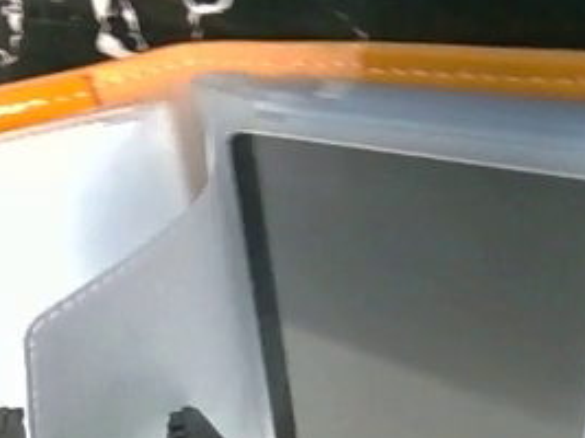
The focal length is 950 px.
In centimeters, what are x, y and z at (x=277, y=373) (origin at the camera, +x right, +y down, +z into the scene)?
(-0.3, 2.7, 16.8)

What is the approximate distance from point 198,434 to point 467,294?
0.044 metres

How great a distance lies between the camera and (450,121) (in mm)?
129

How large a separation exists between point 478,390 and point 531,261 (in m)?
0.027

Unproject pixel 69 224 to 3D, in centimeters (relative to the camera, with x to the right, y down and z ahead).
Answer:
(-3.6, 0.1, 15.0)

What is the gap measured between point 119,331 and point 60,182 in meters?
0.026

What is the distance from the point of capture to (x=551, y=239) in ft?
0.432

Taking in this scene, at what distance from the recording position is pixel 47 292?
155 millimetres

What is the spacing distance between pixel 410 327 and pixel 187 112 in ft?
0.154

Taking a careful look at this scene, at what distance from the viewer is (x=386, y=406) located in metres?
0.161

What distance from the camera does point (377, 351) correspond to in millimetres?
155

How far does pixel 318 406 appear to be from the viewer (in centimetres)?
16.8

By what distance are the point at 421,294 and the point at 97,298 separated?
48 mm

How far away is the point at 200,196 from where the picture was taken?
14.8 cm

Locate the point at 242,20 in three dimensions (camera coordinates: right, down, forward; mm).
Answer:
(-8, -29, 145)

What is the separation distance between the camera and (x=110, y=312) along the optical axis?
13.6 cm

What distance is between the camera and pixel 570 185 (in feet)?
0.414
